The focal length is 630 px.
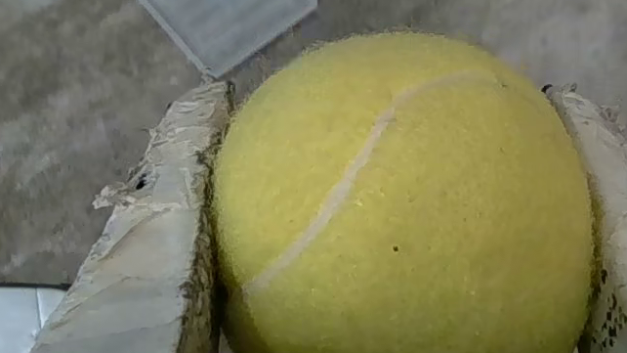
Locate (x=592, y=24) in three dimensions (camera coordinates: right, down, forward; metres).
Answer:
(0.374, -0.203, 0.819)

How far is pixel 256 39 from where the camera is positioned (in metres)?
0.842

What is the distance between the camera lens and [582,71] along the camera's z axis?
79.1cm

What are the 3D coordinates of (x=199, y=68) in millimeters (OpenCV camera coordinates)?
(-149, -141, 821)

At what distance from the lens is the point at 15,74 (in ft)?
2.789

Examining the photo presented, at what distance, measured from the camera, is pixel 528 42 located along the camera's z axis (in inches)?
32.05

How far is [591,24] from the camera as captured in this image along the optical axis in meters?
0.819

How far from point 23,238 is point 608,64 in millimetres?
762

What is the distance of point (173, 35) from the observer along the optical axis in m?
0.854

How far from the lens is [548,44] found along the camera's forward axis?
811 mm

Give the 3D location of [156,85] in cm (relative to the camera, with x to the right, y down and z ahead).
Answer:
(-20.6, -12.0, 82.8)

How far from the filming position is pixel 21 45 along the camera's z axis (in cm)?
86.7

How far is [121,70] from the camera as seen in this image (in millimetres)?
840
